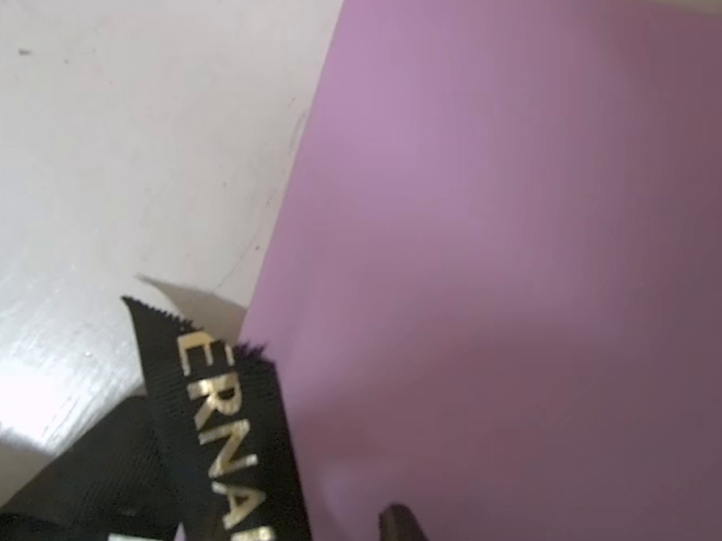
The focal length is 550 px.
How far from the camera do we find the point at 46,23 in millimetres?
101

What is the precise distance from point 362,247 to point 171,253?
0.134ft

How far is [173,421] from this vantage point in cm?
10.9

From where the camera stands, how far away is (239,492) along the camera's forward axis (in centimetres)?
11.0

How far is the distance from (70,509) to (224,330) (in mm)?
46

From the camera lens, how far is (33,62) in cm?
10.2

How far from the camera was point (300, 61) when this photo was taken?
4.35 inches

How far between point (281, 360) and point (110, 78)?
0.215 feet

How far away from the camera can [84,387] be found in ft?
0.376

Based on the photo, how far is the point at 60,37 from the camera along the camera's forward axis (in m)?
0.102

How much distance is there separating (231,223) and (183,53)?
0.035 meters

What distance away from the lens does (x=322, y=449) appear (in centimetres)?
11.6

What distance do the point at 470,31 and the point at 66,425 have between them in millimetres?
117

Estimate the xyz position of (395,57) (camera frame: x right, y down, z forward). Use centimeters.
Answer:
(0.7, -4.2, 11.2)

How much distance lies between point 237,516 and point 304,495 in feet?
0.046

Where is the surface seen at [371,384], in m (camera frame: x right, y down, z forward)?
(0.002, 0.022, 0.116)

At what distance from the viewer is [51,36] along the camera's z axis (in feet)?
0.334

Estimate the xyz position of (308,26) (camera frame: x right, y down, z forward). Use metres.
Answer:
(-0.011, -0.048, 0.110)
